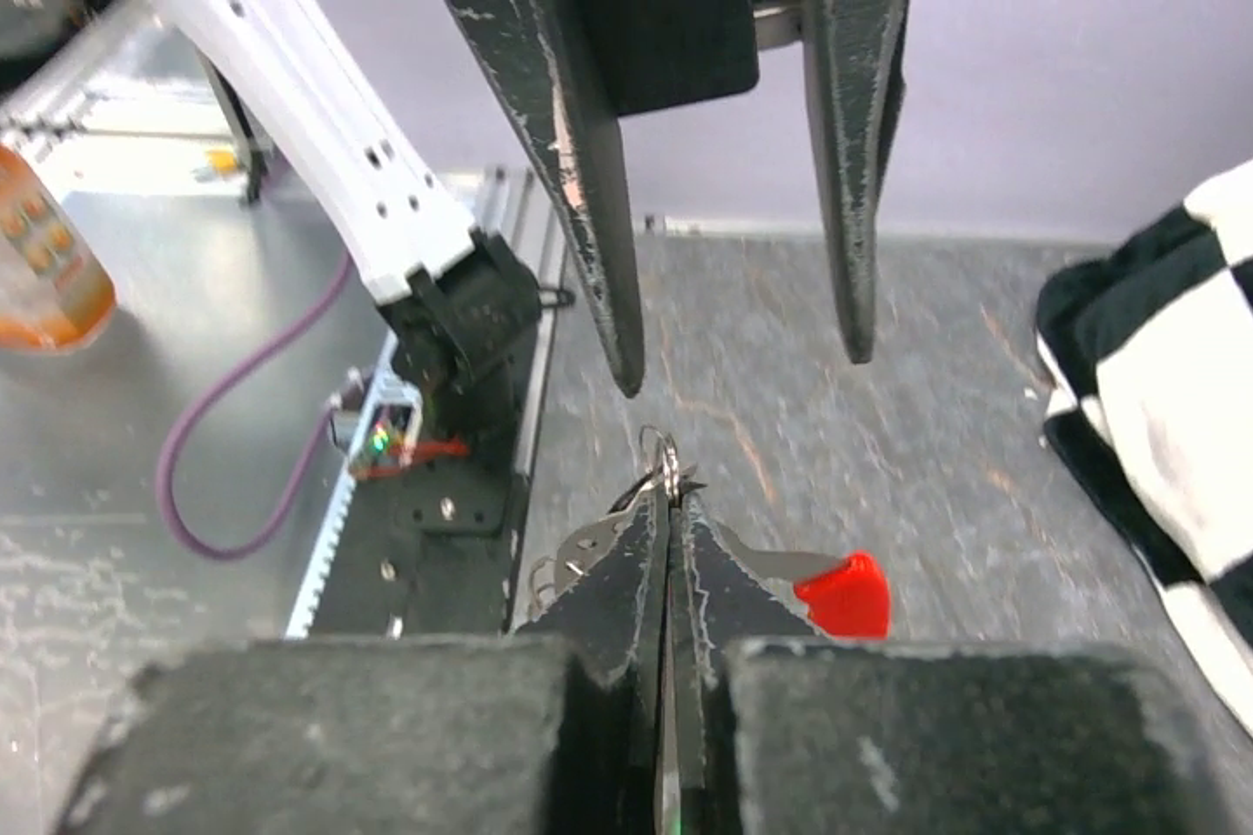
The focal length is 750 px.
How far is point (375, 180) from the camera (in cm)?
40.1
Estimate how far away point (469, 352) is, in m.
0.430
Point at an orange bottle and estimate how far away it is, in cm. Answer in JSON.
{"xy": [14, 244], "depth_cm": 49.5}
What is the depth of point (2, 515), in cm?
47.9
